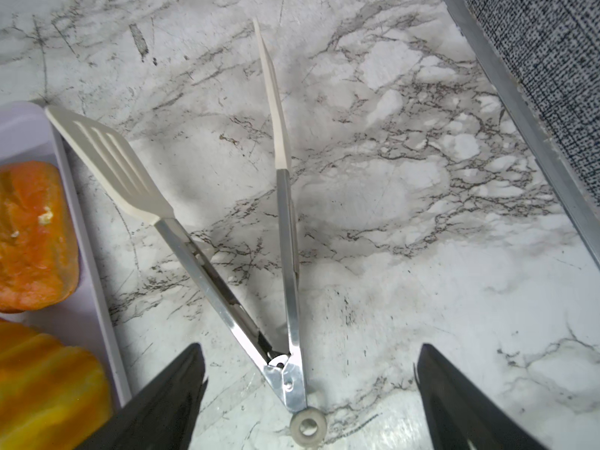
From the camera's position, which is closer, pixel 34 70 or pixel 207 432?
pixel 207 432

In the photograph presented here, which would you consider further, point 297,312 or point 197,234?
point 197,234

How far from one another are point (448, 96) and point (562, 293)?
0.542 feet

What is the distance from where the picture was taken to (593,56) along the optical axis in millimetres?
185

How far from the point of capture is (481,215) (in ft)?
0.613

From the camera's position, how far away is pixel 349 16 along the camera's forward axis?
0.762 ft

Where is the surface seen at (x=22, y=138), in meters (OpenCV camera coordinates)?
(-0.247, -0.073, 0.235)

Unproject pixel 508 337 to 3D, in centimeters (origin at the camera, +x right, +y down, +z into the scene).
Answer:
(14.6, 7.3, 17.0)

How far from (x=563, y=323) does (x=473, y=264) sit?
0.068 m

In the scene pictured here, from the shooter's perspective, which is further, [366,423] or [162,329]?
[162,329]

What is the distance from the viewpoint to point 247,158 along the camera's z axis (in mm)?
215

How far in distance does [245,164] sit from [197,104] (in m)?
0.073

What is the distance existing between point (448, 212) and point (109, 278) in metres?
0.269

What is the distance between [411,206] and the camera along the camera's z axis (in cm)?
19.4

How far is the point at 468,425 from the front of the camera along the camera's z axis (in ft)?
0.229

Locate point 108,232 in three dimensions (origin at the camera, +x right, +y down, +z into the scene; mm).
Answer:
(-155, 5, 214)

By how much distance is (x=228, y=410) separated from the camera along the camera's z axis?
0.181m

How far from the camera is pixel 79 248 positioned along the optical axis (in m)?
0.209

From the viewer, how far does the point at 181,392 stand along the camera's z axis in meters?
0.086

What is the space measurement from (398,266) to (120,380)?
20.6cm

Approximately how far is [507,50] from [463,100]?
11.5 cm

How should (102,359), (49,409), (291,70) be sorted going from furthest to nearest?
(291,70) → (102,359) → (49,409)

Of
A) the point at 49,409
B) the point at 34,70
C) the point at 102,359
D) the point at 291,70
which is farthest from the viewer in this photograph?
the point at 34,70
